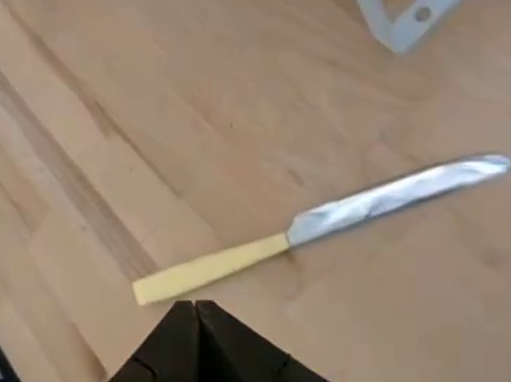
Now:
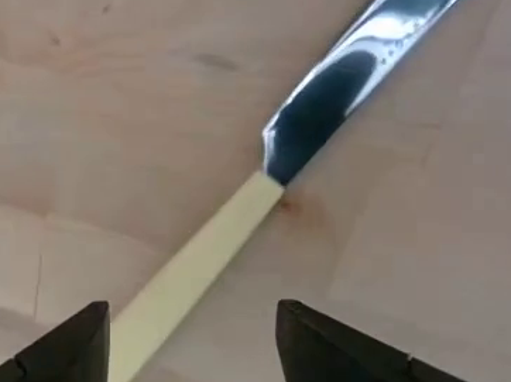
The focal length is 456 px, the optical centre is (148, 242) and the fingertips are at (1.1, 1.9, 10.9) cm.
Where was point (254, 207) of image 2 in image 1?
[272, 248]
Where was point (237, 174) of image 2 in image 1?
[274, 229]
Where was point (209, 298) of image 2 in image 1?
[229, 279]
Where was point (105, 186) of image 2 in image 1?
[214, 200]
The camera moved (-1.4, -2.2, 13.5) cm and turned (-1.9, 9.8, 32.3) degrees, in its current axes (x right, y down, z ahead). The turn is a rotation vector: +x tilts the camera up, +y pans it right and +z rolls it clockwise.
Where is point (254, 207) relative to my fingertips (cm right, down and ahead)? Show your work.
Same point in image 1: (272, 248)
Lens distortion: small
Corrected for the turn = (272, 248) rotated by (1.9, -9.8, -32.3) degrees = (176, 189)
Parallax in x = 176 - 254 = -78 px
Pixels from centre = 176 - 148 = 28 px
Depth = (focal length * move right - pixels from centre * move ahead) / parallax = (456 * (-1.4) - 28 * 13.5) / (-78) = (-638.4 - 378) / (-78) = -1016.4 / (-78) = 13.0 cm
Right of the camera = (x - centre x) * depth / focal length = (254 - 148) * 13.0 / 456 = 3.0 cm
Down from the camera = (y - centre y) * depth / focal length = (207 - 242) * 13.0 / 456 = -1.0 cm
Offset = (right, down, depth) - fingertips = (3.0, -1.0, 13.0) - (1.1, 1.9, 10.9) = (1.9, -2.9, 2.1) cm
Between the fingers? no
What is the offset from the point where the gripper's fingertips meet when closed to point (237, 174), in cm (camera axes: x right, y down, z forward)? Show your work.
Same point in image 1: (274, 229)
Lens distortion: small
Corrected for the turn = (274, 229) rotated by (1.9, -9.8, -32.3) degrees = (168, 173)
Parallax in x = 168 - 237 = -69 px
Pixels from centre = 168 - 148 = 20 px
Depth = (focal length * move right - pixels from centre * move ahead) / parallax = (456 * (-1.4) - 20 * 13.5) / (-69) = (-638.4 - 270) / (-69) = -908.4 / (-69) = 13.2 cm
Right of the camera = (x - centre x) * depth / focal length = (237 - 148) * 13.2 / 456 = 2.6 cm
Down from the camera = (y - centre y) * depth / focal length = (174 - 242) * 13.2 / 456 = -2.0 cm
Offset = (right, down, depth) - fingertips = (2.6, -2.0, 13.2) - (1.1, 1.9, 10.9) = (1.5, -3.9, 2.3) cm
Between the fingers? no
